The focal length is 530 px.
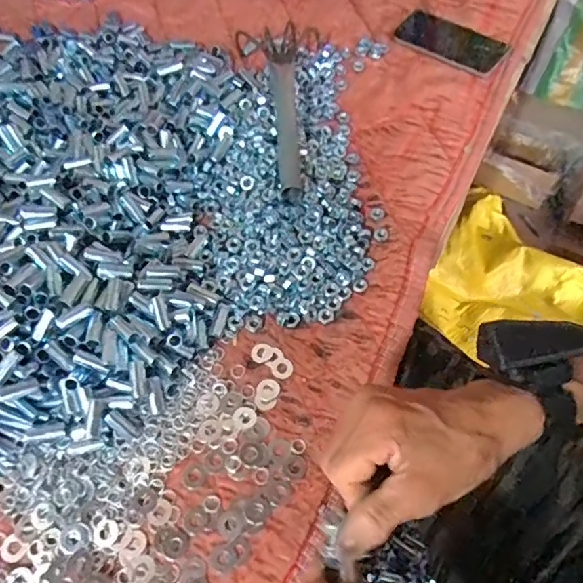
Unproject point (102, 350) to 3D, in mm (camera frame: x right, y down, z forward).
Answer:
(-169, 53, 474)

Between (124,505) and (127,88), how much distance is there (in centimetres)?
50.2

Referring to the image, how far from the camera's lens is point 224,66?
2.267 ft

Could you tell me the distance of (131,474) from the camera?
0.460 m

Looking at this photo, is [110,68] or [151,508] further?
[110,68]

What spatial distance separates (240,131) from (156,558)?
1.483 ft

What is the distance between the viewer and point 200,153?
62.0 cm

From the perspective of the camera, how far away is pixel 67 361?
48.0cm

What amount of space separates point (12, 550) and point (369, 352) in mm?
352

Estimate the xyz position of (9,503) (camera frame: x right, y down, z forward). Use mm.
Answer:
(-238, 179, 447)

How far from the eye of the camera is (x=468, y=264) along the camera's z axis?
3.332 feet

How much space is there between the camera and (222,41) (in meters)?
0.740

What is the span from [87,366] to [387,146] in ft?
1.402

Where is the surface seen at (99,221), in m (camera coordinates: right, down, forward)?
(-0.200, -0.073, 0.552)

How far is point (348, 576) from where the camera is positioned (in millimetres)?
333

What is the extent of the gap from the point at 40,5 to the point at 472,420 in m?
0.811

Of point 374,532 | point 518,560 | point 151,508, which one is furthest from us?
point 518,560

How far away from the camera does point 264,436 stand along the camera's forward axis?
0.480m

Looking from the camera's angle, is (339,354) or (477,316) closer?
(339,354)

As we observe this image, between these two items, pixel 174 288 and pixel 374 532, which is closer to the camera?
pixel 374 532

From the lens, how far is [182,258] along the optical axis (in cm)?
55.1

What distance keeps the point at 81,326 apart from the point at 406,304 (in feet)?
1.062

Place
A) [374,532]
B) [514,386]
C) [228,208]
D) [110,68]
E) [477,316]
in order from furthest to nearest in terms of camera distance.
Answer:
[477,316], [110,68], [228,208], [514,386], [374,532]
